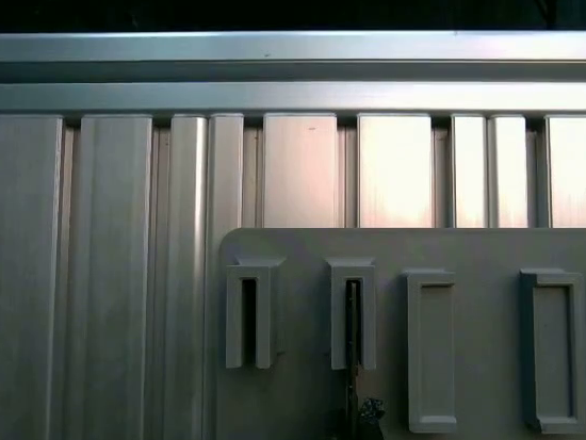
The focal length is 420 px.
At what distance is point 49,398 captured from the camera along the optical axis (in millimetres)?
174

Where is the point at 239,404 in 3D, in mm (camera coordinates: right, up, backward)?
(-21, -73, -166)

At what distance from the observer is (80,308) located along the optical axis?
0.176 meters

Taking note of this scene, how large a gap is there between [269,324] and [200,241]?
50mm

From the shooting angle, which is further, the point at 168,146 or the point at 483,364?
the point at 168,146

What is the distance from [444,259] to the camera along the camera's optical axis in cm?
16.4

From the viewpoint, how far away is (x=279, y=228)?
0.170m

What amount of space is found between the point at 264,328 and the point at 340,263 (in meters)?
0.037

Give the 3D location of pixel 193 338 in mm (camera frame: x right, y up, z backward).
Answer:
(-41, -48, -173)

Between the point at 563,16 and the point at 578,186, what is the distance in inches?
42.33

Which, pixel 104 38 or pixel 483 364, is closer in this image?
pixel 483 364

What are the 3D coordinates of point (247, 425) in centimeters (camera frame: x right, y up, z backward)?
(-1.8, -8.2, -16.5)

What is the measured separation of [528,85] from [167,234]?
0.163 m

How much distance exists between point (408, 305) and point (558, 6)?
45.29 inches

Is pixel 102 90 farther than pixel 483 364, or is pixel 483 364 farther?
pixel 102 90

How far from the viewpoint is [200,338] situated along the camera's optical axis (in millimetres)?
172

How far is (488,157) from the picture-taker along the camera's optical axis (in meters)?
0.174

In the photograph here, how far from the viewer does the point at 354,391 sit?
0.152 metres

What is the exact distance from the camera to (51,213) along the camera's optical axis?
181 mm

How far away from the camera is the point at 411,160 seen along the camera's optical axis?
173 mm

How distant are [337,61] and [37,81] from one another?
0.130 m
